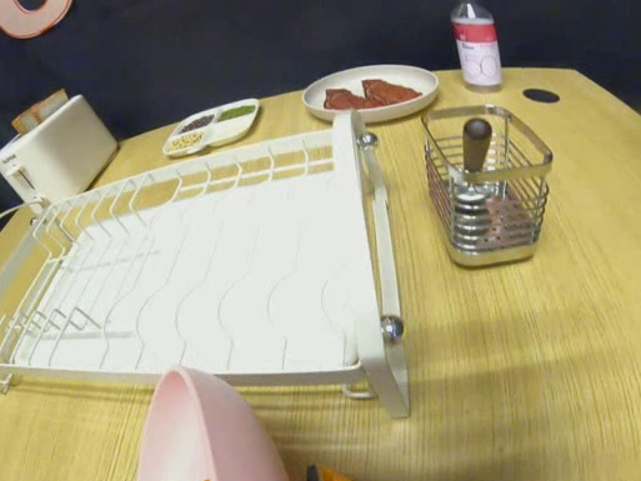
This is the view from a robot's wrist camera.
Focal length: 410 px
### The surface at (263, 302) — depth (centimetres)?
around 30.5 centimetres

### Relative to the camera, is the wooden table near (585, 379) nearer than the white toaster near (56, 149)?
yes

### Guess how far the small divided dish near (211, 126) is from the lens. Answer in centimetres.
around 58.5 centimetres

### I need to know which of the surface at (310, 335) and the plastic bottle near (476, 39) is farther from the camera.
the plastic bottle near (476, 39)

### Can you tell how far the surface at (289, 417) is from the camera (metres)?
around 0.232 metres

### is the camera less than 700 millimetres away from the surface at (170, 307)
yes

